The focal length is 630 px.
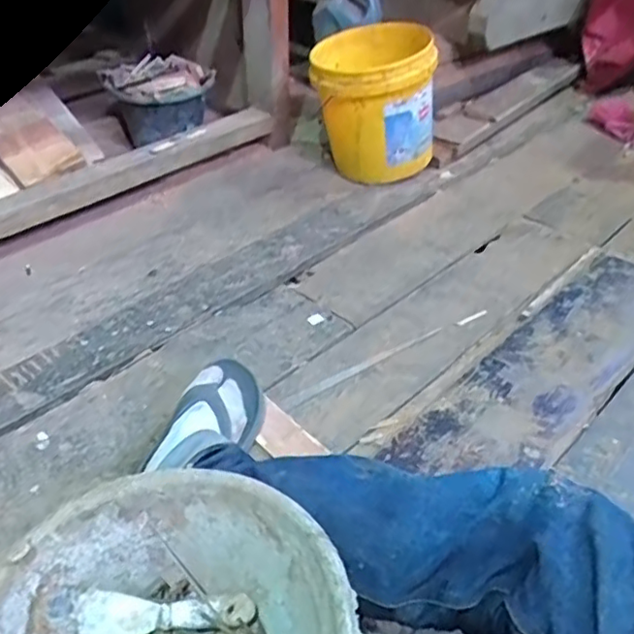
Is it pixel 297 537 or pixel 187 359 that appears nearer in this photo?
pixel 297 537

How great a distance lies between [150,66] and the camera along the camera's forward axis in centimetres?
148.8

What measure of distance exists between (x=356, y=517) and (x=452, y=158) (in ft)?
3.702

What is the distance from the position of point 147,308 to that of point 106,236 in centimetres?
26.4

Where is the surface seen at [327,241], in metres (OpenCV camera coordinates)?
(0.020, -0.147, 1.239)

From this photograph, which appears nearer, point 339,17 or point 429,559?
point 429,559

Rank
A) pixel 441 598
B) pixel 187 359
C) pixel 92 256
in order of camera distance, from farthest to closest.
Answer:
pixel 92 256, pixel 187 359, pixel 441 598

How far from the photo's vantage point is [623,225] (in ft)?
4.037

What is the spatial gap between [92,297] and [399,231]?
1.975 feet

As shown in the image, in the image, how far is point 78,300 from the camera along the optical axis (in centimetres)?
110.7

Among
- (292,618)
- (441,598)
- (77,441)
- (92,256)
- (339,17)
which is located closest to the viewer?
(441,598)

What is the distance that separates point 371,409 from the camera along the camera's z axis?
897mm

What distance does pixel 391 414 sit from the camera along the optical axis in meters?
0.886

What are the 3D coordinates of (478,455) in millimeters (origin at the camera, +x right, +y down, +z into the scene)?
(208, 178, 817)

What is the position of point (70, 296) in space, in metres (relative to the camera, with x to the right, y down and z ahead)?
(-0.434, -0.037, 1.115)

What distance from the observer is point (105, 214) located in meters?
1.310

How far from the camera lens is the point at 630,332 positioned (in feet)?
3.295

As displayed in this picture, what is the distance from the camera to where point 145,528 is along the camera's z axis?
0.576m

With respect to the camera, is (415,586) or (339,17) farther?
(339,17)

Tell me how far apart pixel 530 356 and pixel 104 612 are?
682mm

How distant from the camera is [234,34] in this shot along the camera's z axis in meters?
1.504

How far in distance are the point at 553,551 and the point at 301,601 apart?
0.706 feet

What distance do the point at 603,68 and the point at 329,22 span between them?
81.3 cm
